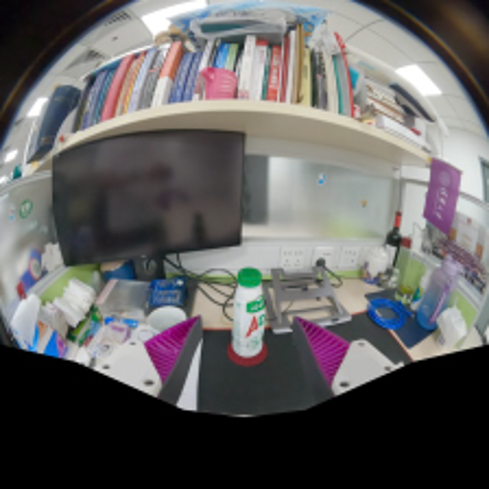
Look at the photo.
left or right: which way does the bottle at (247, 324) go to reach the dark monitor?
left
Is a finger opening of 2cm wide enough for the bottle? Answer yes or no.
no
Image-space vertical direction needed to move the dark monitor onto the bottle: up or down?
down
